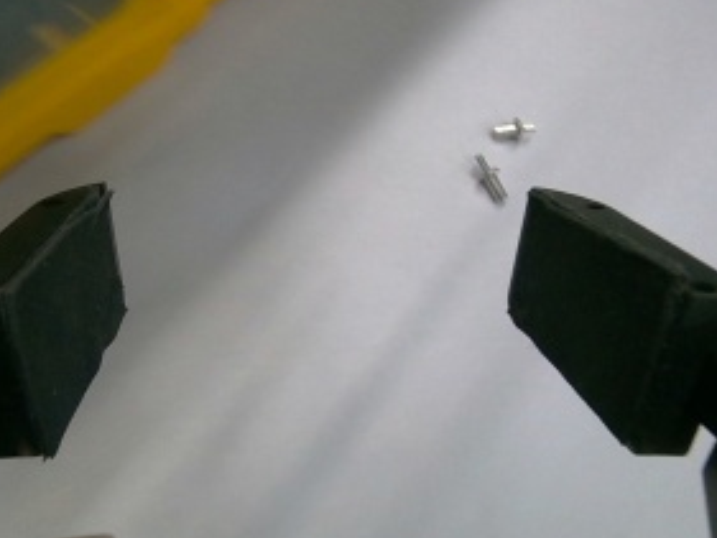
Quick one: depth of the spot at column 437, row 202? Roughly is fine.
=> 229mm
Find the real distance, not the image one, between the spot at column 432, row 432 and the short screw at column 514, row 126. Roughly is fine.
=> 136mm
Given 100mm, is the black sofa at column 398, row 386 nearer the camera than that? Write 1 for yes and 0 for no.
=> Black sofa not visible
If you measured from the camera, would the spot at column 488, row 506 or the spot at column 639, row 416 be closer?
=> The spot at column 639, row 416
